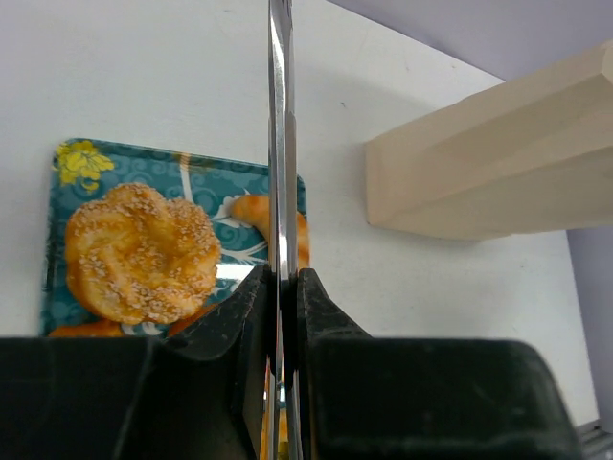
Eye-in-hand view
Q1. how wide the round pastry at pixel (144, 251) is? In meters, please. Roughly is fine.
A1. 0.12 meters

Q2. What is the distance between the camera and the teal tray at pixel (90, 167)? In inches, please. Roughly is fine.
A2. 14 inches

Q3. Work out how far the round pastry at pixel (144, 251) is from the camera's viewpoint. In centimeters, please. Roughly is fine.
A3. 32 centimeters

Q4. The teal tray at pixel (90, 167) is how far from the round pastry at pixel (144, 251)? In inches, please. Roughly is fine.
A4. 5 inches

